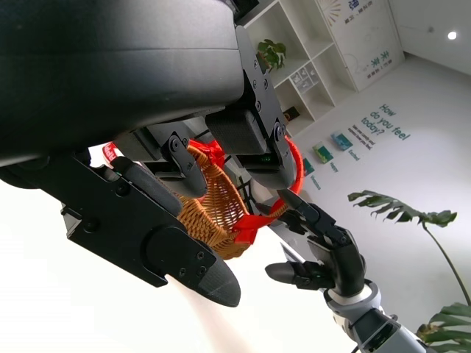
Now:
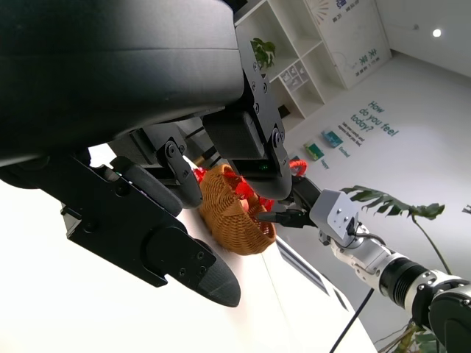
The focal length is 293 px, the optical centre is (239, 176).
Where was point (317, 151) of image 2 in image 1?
[326, 153]
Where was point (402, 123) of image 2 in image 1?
[413, 127]
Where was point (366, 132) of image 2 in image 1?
[376, 136]
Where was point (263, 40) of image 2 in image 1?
[274, 42]
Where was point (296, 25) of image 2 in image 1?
[307, 26]
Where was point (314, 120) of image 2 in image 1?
[324, 122]
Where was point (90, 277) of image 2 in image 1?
[90, 295]
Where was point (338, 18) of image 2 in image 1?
[350, 19]
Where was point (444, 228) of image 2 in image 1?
[456, 236]
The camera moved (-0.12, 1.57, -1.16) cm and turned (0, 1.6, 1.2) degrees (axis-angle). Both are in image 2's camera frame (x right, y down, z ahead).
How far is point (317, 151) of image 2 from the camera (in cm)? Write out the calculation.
Same point in image 1: (326, 153)
Lens distortion: small
Corrected for the turn = (326, 153) rotated by (0, -1.6, -1.2) degrees = (317, 151)
Parallax in x = 317 - 317 = 0 px, too small to triangulate
Depth ~ 361.8 cm
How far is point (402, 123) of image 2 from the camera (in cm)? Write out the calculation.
Same point in image 1: (413, 127)
Lens distortion: small
Corrected for the turn = (413, 127) rotated by (0, -1.6, -1.2) degrees = (401, 124)
Parallax in x = 401 - 402 = -1 px, too small to triangulate
Depth ~ 315.1 cm
